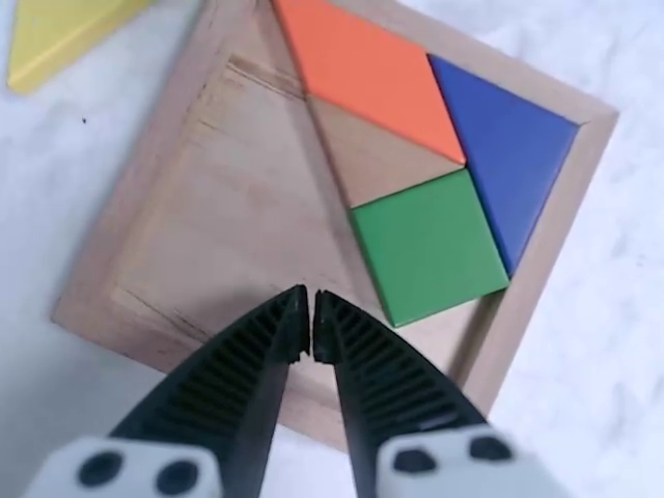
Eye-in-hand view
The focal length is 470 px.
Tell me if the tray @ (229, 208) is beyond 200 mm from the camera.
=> no
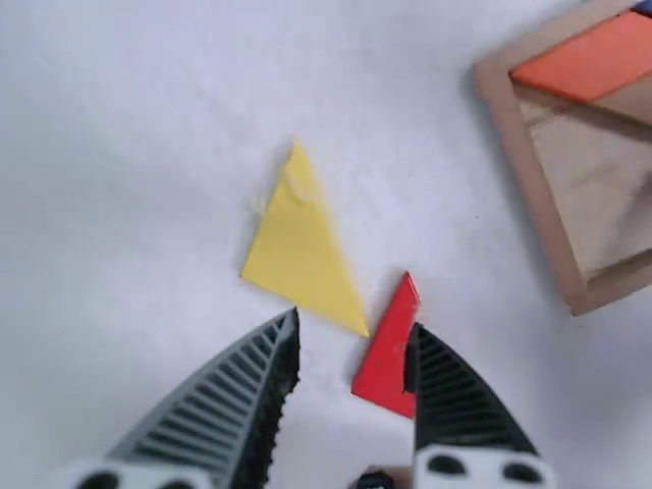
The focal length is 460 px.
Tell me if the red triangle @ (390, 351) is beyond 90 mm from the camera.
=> yes
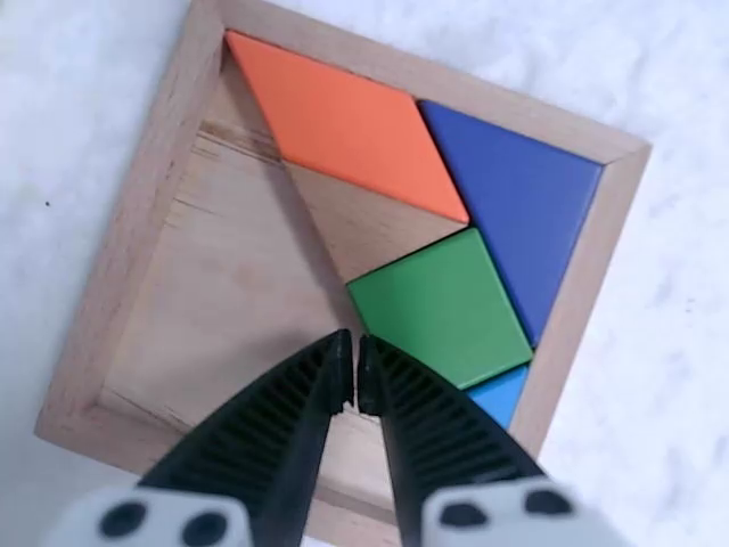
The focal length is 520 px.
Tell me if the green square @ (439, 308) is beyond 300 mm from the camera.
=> no
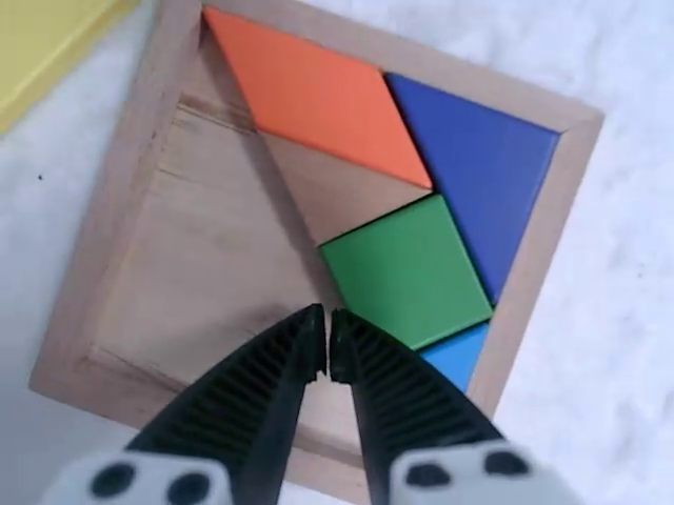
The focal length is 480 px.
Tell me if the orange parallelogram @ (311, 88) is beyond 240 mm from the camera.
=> no
